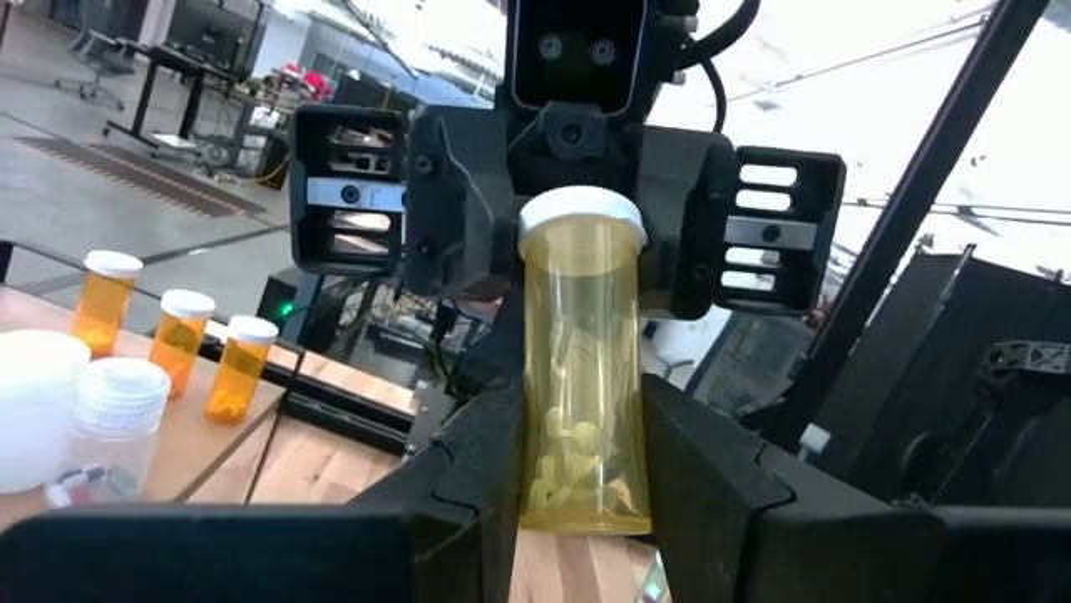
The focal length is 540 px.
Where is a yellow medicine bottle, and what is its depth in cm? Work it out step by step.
Position in the image: (583, 386)
Edge pixels: (582, 186), (584, 533)
Apparent size = √((584 − 582)² + (533 − 186)²) = 347 px
True size ≈ 6.6 cm
Distance from the camera = focal length × true size / apparent size = 540 × 6.6 / 347 = 10.3 cm
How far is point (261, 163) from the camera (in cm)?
521.7
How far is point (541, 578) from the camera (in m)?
0.542
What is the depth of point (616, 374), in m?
0.098
